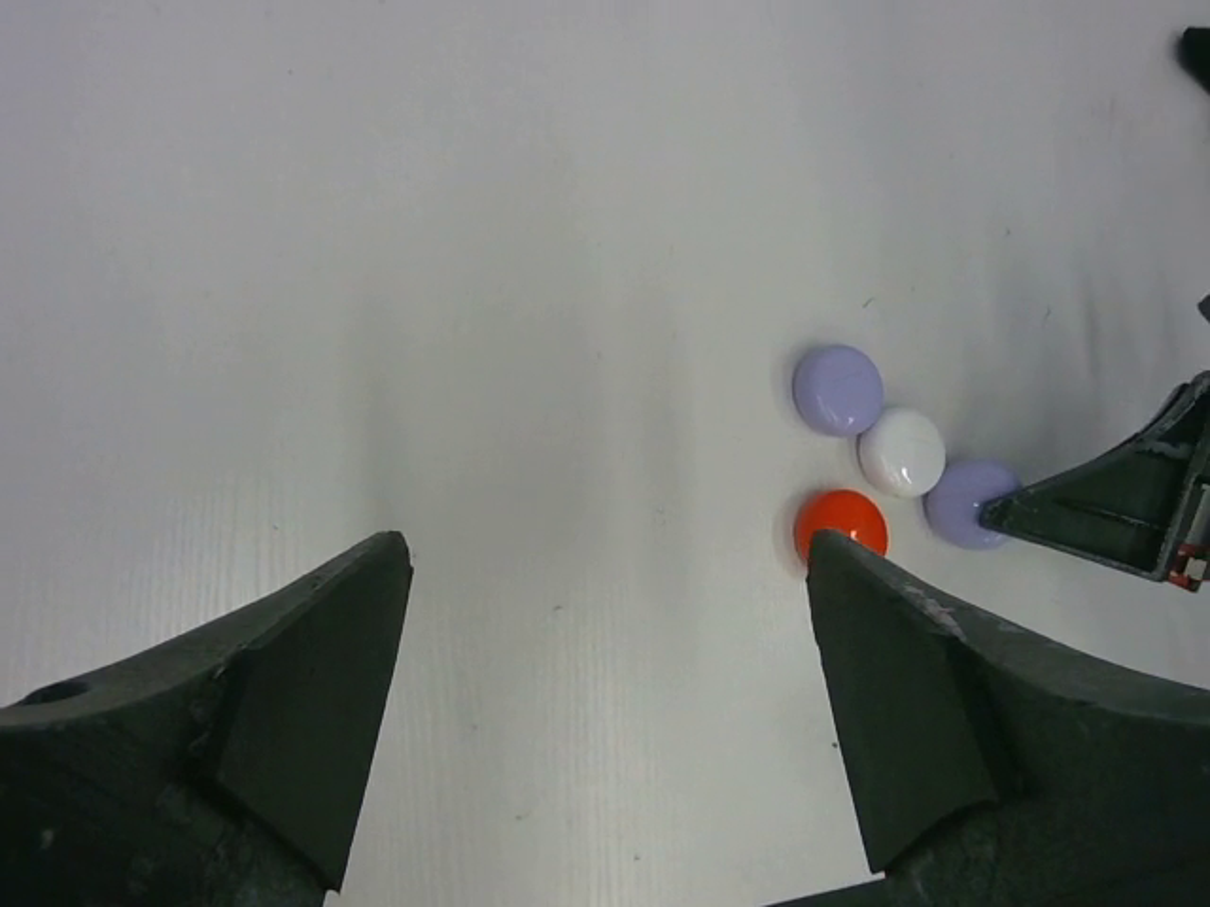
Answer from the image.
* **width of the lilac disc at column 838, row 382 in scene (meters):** 0.047
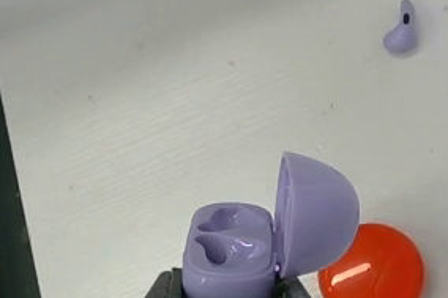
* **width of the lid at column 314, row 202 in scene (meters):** 0.018
